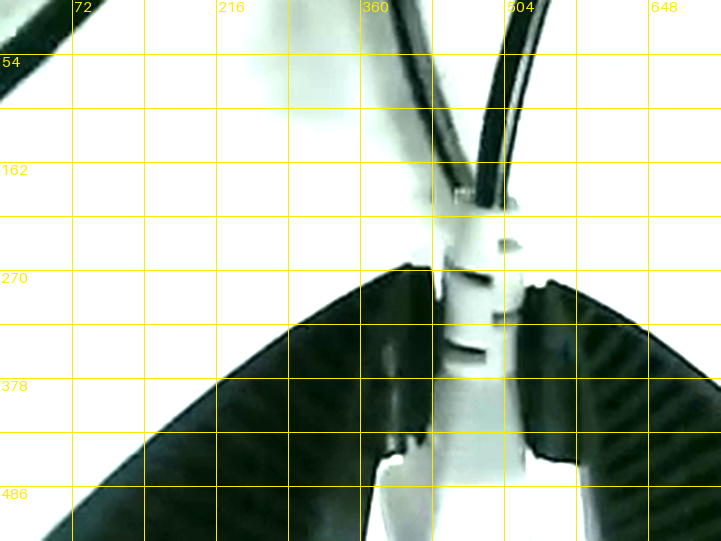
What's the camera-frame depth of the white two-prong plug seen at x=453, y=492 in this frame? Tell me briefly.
12.8 cm, roughly.
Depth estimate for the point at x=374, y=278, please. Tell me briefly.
Maybe 13.1 cm.
